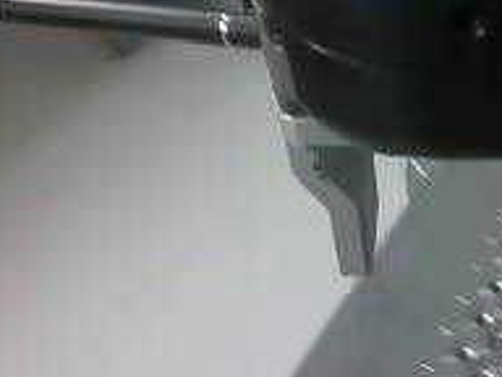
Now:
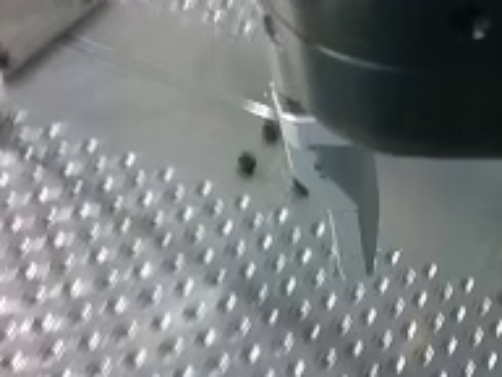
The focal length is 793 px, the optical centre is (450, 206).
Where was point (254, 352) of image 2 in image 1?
out of view
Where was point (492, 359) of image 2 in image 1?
out of view
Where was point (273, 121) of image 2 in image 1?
out of view
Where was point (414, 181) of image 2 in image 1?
out of view
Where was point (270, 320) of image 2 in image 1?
out of view
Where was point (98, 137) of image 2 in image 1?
out of view
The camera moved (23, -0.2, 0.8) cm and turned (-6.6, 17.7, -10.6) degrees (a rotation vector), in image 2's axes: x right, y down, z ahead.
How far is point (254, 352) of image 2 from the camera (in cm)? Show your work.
Same point in image 1: out of view, so can't triangulate
Estimated depth ≈ 33.9 cm
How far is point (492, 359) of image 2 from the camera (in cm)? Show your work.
Same point in image 1: out of view, so can't triangulate
Estimated depth ≈ 37.1 cm
